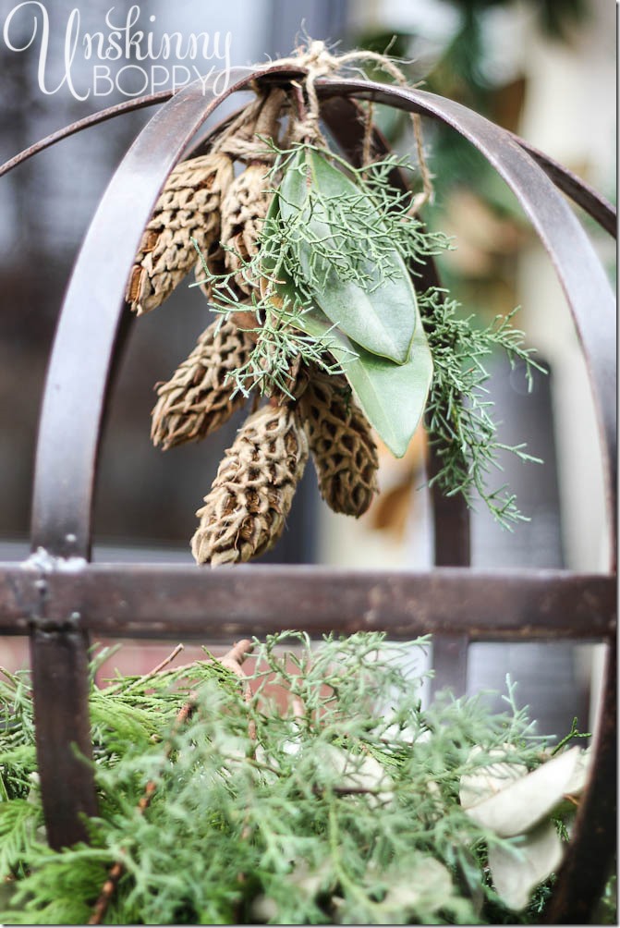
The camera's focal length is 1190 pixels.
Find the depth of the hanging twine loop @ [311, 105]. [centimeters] 58.7cm
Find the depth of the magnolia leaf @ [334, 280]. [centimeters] 56.7cm
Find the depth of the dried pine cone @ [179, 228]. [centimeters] 57.4cm
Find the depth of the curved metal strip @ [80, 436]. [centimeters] 46.3cm
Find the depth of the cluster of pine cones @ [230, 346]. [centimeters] 62.3cm
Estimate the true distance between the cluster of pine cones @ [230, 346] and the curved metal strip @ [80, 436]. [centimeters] 17.4cm
